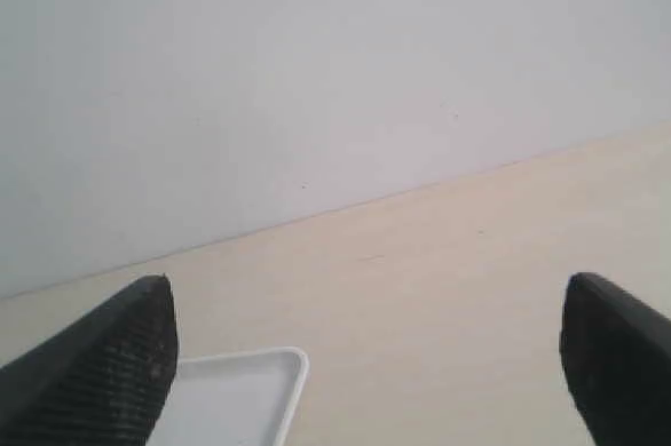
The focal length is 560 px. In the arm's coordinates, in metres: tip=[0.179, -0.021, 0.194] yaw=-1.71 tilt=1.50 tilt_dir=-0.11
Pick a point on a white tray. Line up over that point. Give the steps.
White tray: pixel (246, 392)
Where the gripper would land: below the picture
Error right in the picture ≈ -0.167 m
Error up in the picture ≈ 0.240 m
Picture right, in the arm's axes = (cos(yaw), sin(yaw)) = (cos(-1.71), sin(-1.71)) = (-0.139, -0.990)
Picture up, in the arm's axes = (-sin(yaw), cos(yaw)) = (0.990, -0.139)
Move = error right * picture right + error up * picture up = -0.167 * (-0.139, -0.990) + 0.240 * (0.990, -0.139) = (0.261, 0.132) m
Goal = tip + move = (0.179, -0.021) + (0.261, 0.132) = (0.440, 0.111) m
Distance to move = sqrt(0.261^2 + 0.132^2) = 0.292 m
Lined up to begin with (within 0.02 m)? 0.292 >= 0.02, so no
